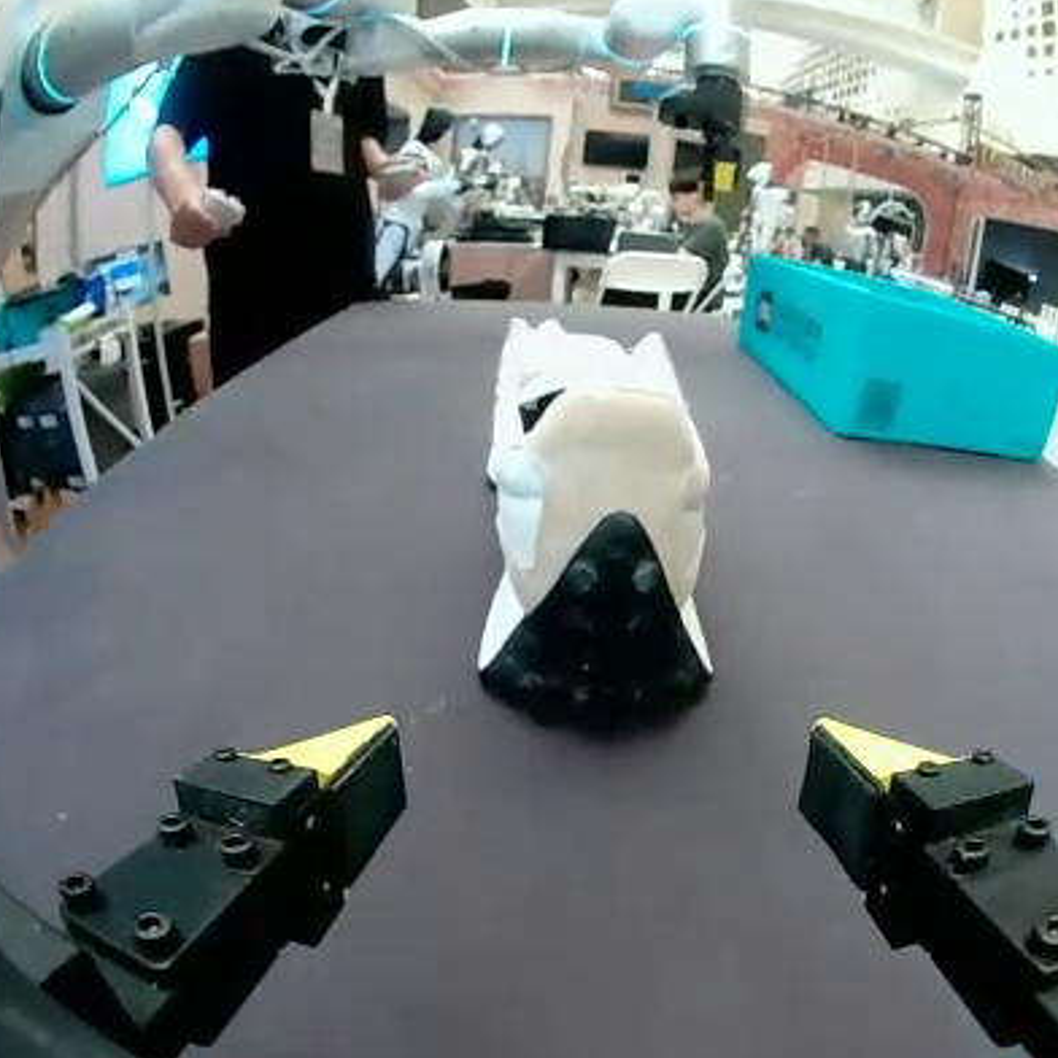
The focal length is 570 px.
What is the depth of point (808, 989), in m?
0.117
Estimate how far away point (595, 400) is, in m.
0.171
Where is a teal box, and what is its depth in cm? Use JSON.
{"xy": [905, 365], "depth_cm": 46.3}
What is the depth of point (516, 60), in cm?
64.8
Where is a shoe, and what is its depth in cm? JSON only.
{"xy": [600, 473], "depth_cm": 17.6}
